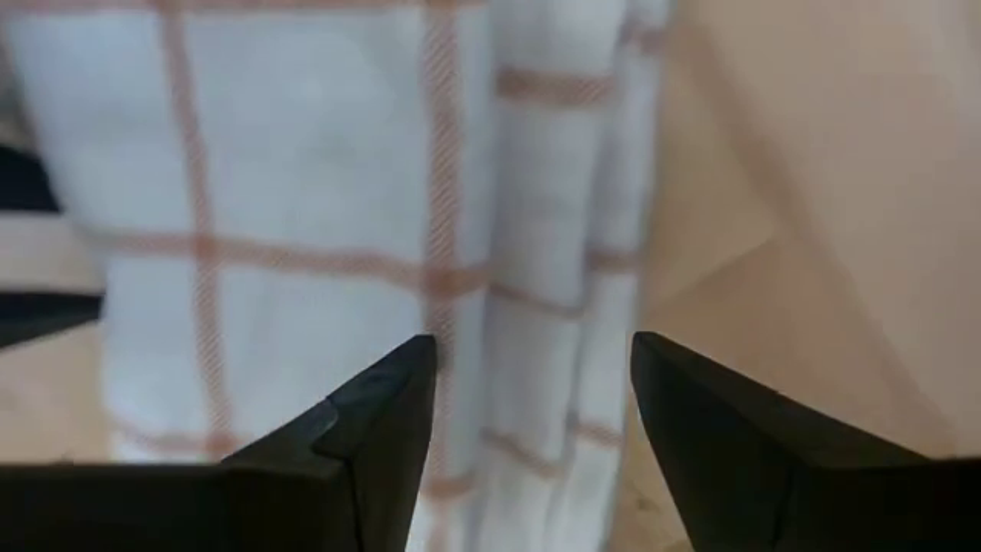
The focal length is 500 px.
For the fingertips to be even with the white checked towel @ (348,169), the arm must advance 1.5 cm.
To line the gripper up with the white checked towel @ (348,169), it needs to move 4.1 cm left.
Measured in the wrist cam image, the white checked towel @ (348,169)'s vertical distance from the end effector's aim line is 3.9 cm up.
